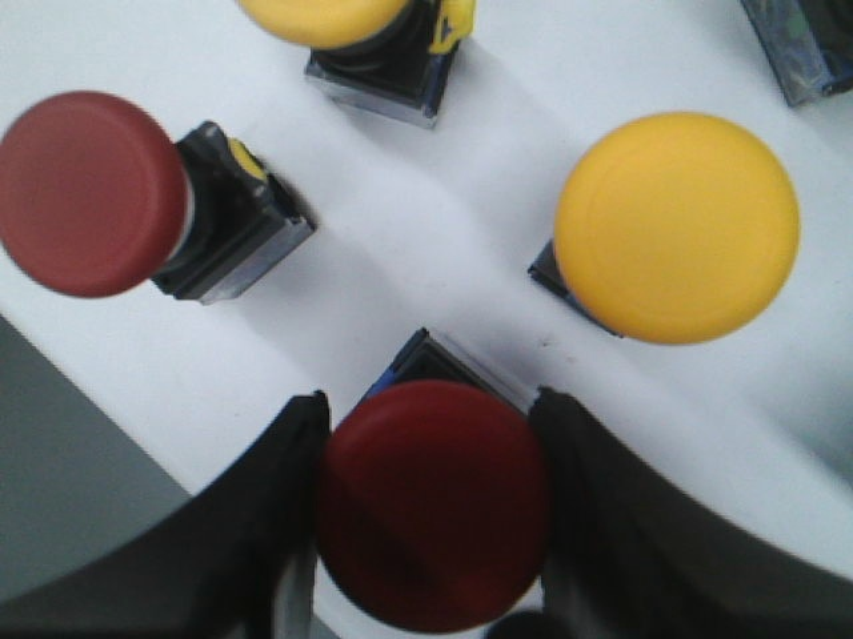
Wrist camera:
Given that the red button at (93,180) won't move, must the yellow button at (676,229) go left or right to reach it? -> left
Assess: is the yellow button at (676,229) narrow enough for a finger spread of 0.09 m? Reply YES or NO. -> YES
